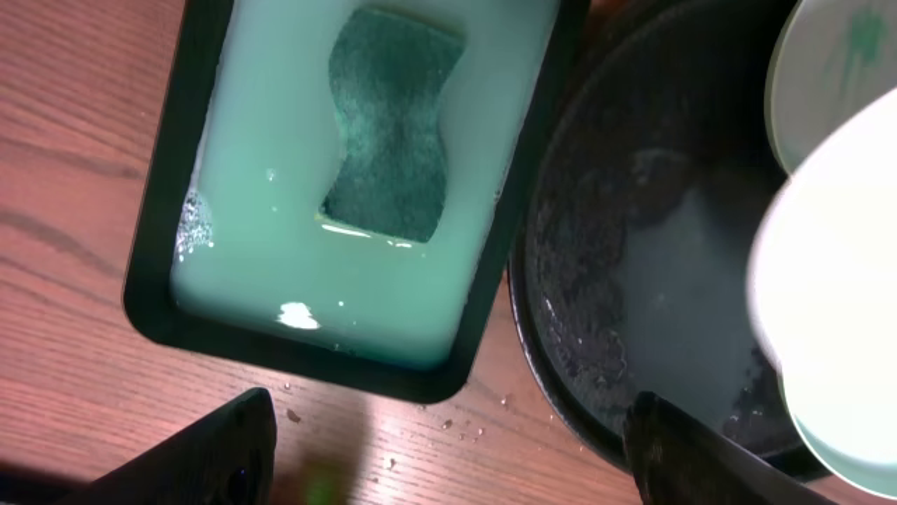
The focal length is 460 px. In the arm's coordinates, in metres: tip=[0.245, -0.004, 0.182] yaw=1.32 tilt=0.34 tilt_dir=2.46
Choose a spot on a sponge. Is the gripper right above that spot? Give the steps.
Sponge: at (394, 128)
Where the gripper would land: (405, 263)
Error right in the image ≈ -0.007 m
Error up in the image ≈ 0.077 m
Image right, in the arm's axes = (cos(yaw), sin(yaw)) = (cos(1.32), sin(1.32)) = (0.248, 0.969)
Image up, in the arm's axes = (-sin(yaw), cos(yaw)) = (-0.969, 0.248)
Move = error right × image right + error up × image up = -0.007 × (0.248, 0.969) + 0.077 × (-0.969, 0.248) = (-0.076, 0.012) m
Goal = tip + move = (0.245, -0.004) + (-0.076, 0.012) = (0.169, 0.008) m
Distance to move = √((-0.076)² + 0.012²) = 0.077 m
Lined up (within 0.02 m)? 0.077 ≥ 0.02, so no
